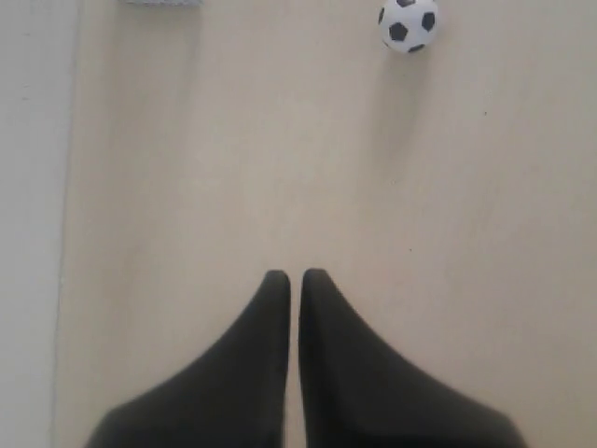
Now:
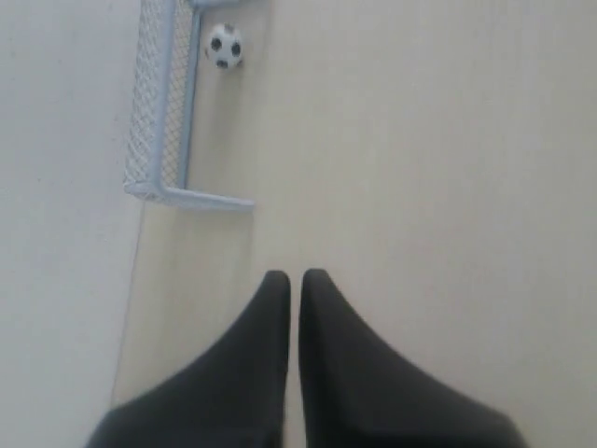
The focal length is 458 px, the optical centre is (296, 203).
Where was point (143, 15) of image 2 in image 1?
out of view
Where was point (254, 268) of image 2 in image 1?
[198, 63]
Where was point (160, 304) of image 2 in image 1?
[99, 113]
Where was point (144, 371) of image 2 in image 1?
[88, 184]
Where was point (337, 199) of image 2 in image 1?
out of view
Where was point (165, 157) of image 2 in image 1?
out of view
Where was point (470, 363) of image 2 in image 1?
[427, 146]
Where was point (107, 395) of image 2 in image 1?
[52, 210]
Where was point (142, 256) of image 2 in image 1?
[75, 60]
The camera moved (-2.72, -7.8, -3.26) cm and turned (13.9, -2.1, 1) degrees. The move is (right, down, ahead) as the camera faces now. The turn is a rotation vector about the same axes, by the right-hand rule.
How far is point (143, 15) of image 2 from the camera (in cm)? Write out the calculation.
Same point in image 1: out of view, so can't triangulate
Estimated depth ≈ 34.3 cm
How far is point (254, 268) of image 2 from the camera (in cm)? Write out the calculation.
Same point in image 1: (198, 63)
Lens distortion: small
Corrected for the turn = (198, 63) rotated by (-13.9, 2.1, -1) degrees = (218, 180)
Parallax in y = 180 − 268 = -88 px
Pixels from centre = 180 − 203 = -23 px
Depth = (focal length × move down − pixels from centre × move ahead) ÷ parallax = (458 × (-7.8) − (-23) × (-3.26)) ÷ (-88) = (-3572.4 − 74.98) ÷ (-88) = -3647.38 ÷ (-88) = 41.4 cm
